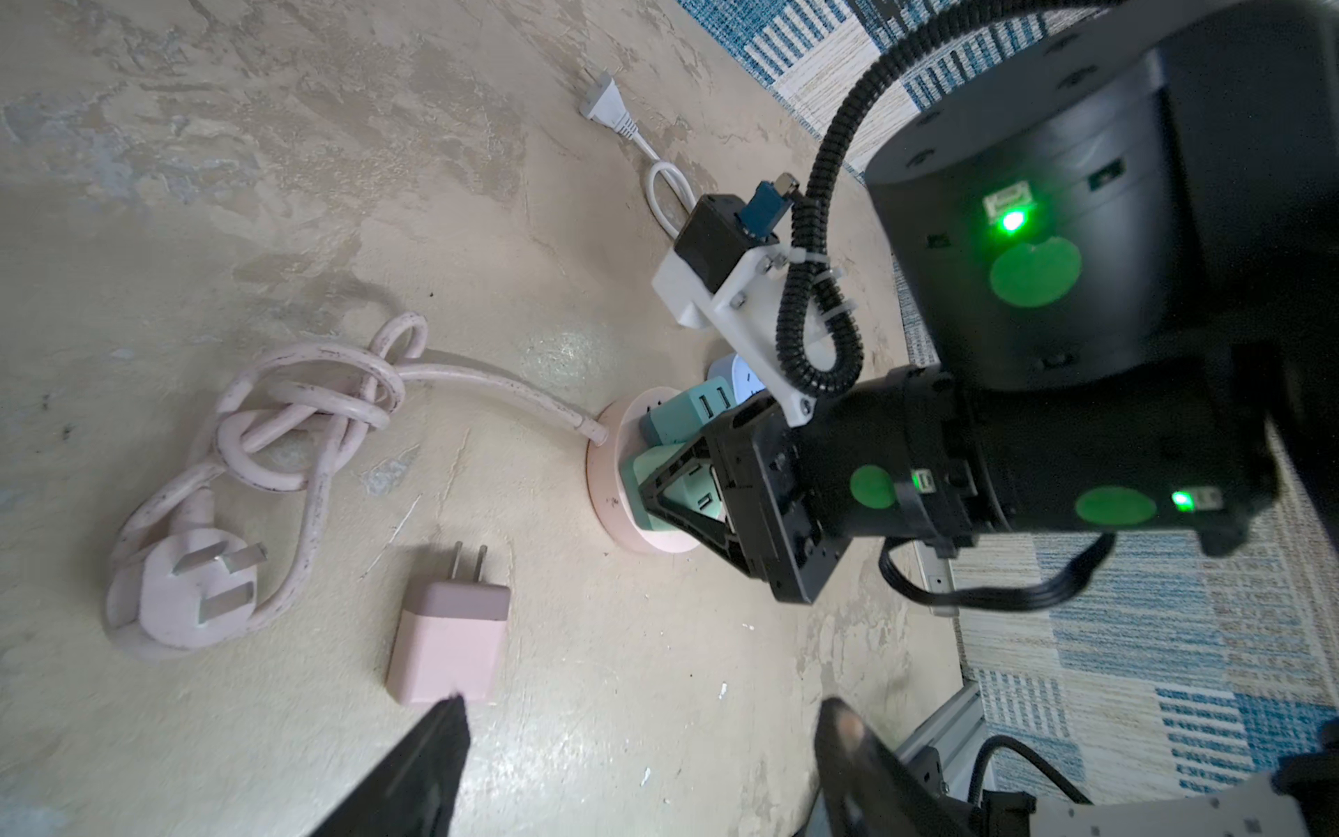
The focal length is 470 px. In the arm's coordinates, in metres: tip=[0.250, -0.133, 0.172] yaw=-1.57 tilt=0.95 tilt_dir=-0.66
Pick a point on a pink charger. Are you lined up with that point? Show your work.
Pink charger: at (453, 617)
Where the gripper would land if lowered vertically: (415, 596)
Gap right in the picture ≈ 0.015 m
Gap up in the picture ≈ -0.009 m
Picture right, in the arm's axes = (cos(yaw), sin(yaw)) = (cos(-1.57), sin(-1.57)) = (0.001, -1.000)
Picture up, in the arm's axes = (-sin(yaw), cos(yaw)) = (1.000, 0.001)
Move = gap right × picture right + gap up × picture up = 0.015 × (0.001, -1.000) + (-0.009) × (1.000, 0.001) = (-0.009, -0.015) m
Target = tip + move = (0.250, -0.133) + (-0.009, -0.015) = (0.241, -0.148) m
Length of the move = √((-0.009)² + (-0.015)²) = 0.017 m
Lined up (within 0.02 m)? 0.017 < 0.02, so yes
